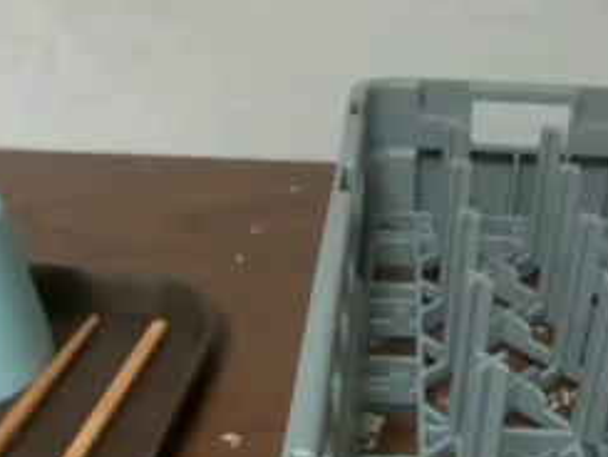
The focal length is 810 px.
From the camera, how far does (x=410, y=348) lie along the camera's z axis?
0.391 m

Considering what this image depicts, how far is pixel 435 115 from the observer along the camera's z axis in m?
0.459

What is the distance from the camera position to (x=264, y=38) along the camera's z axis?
1.911 feet

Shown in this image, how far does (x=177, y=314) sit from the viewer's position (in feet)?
1.416

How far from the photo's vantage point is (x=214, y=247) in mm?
501

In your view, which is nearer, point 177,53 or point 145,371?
point 145,371

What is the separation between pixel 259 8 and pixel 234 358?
27.7 centimetres

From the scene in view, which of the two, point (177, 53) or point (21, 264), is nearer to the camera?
point (21, 264)

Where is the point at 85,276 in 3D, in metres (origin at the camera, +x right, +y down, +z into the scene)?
(-0.115, 0.027, 0.446)

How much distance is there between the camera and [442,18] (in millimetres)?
560

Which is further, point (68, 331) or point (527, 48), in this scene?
point (527, 48)

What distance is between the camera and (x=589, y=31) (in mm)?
549

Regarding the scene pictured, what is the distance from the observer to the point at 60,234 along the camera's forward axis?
51.9 centimetres

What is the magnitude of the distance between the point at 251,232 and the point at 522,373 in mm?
209

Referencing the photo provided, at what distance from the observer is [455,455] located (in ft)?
1.021

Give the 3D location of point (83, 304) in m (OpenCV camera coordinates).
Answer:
(-0.114, 0.040, 0.437)

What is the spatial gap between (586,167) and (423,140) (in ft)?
0.322

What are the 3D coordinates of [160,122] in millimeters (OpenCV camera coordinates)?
(-104, -77, 620)

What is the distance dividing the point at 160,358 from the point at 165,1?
0.287 meters

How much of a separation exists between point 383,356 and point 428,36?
27.4 centimetres

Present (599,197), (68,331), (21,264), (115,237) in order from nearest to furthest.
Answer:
(21,264) → (68,331) → (599,197) → (115,237)

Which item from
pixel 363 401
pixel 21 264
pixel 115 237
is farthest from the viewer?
pixel 115 237

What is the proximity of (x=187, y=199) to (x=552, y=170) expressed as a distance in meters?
0.245
